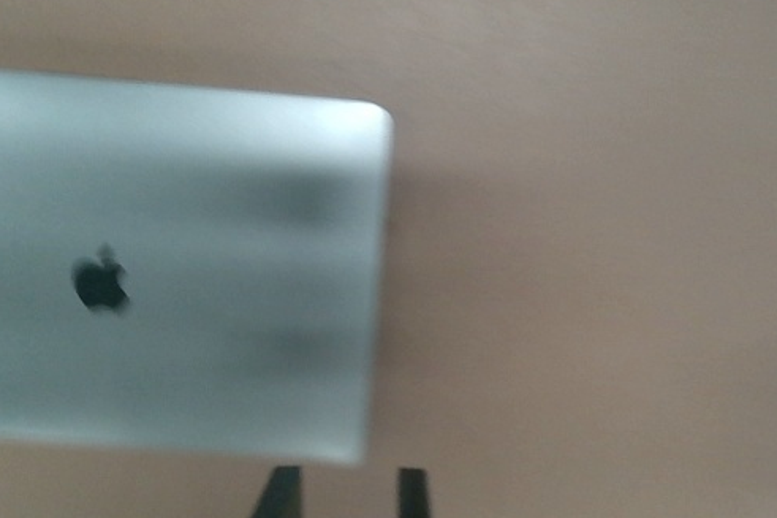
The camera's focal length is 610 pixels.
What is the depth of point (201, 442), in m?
0.370
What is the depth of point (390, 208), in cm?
33.6
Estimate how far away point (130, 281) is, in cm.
33.8
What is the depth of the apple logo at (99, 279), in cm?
33.5
